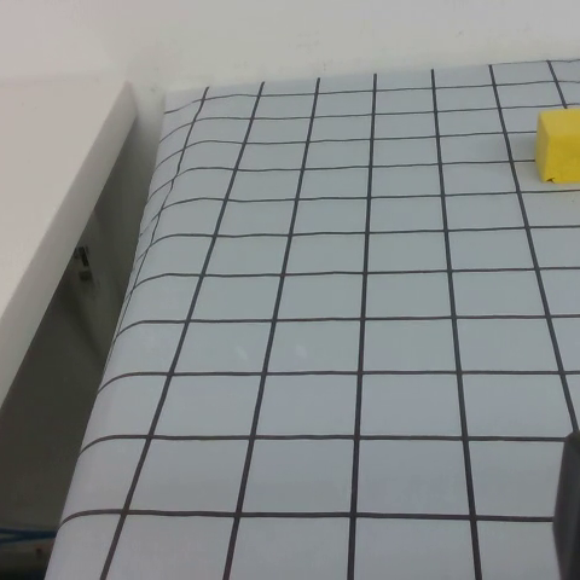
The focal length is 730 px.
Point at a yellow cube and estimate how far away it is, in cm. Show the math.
Location: (570, 133)
Edges: (569, 109), (569, 181)
Apparent size = 181 - 109 = 72 px
Real size ~ 4.8 cm
Distance = focal length * real size / apparent size = 730 * 4.8 / 72 = 48.7 cm
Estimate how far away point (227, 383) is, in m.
0.375
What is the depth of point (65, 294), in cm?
67.3
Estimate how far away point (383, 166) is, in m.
0.532
